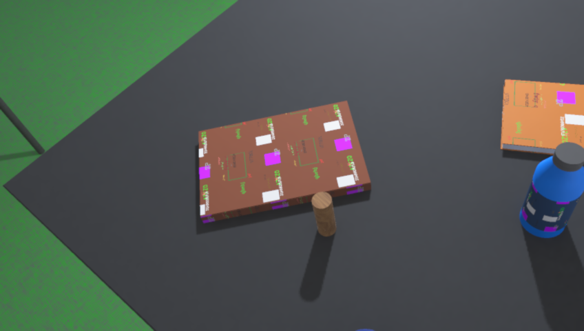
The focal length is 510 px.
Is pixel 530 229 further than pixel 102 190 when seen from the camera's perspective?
No

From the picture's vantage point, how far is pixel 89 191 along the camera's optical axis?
2.559ft

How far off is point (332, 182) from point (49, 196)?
44.2 cm

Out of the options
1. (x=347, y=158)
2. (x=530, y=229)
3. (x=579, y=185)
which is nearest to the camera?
(x=579, y=185)

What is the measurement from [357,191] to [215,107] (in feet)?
0.97

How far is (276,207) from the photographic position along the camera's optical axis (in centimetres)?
70.4

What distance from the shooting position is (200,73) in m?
0.91

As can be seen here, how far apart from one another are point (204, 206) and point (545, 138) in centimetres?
47.7

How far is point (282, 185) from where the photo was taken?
710mm

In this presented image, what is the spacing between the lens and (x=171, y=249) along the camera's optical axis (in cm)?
69.2

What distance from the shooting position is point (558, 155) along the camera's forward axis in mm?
532

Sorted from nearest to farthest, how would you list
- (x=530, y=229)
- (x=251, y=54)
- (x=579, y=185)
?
(x=579, y=185), (x=530, y=229), (x=251, y=54)

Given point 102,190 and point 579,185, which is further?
point 102,190

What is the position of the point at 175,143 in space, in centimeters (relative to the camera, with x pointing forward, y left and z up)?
(81.4, 18.8, 3.5)

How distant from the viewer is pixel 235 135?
78.3 cm

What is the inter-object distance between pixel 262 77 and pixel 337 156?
0.782 feet

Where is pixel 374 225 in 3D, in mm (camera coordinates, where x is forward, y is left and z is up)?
(666, -108, -78)

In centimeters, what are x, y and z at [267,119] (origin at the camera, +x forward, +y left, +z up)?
(79.3, 3.8, 7.2)

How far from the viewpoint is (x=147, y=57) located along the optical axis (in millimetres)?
2376

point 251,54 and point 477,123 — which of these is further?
point 251,54

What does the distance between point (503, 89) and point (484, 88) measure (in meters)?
0.03

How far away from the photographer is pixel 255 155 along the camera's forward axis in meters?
0.75

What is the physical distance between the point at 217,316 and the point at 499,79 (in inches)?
21.68
